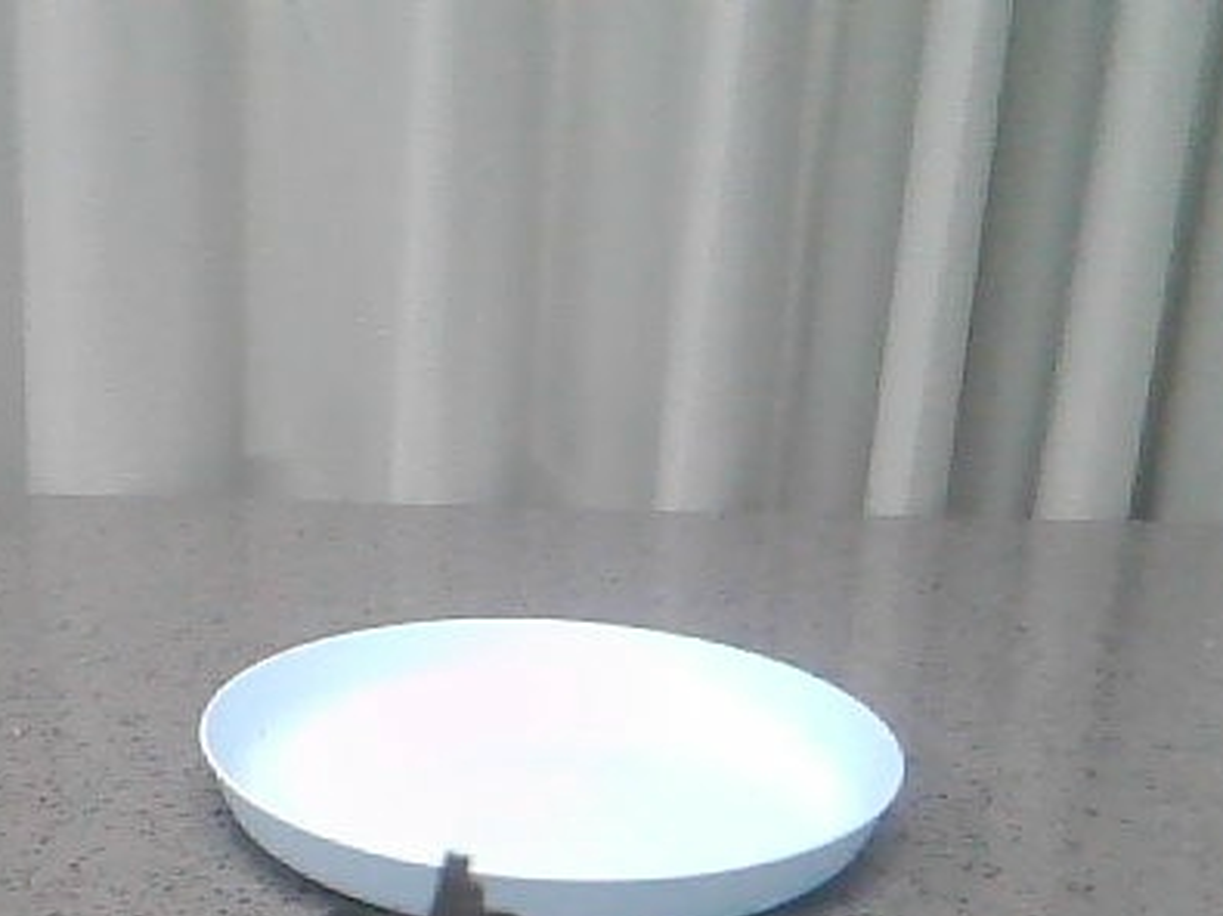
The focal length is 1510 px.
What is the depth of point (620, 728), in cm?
46.6
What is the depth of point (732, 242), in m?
0.710
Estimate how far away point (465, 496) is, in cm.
75.3
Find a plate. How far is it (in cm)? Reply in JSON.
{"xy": [630, 781], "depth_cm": 42.8}
